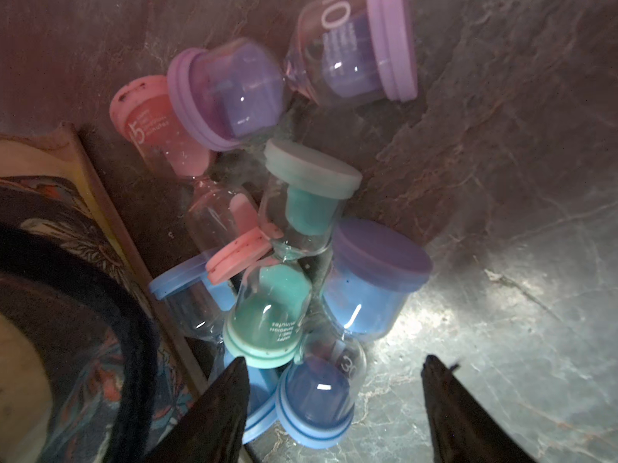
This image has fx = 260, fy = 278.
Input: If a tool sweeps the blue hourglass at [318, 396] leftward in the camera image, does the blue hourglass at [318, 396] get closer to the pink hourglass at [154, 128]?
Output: Yes
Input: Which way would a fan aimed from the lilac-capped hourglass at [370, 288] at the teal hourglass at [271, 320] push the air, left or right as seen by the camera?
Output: Left
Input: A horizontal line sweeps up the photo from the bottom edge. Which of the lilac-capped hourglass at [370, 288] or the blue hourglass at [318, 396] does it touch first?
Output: The blue hourglass
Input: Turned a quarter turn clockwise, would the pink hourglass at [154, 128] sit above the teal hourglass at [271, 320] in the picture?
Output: Yes
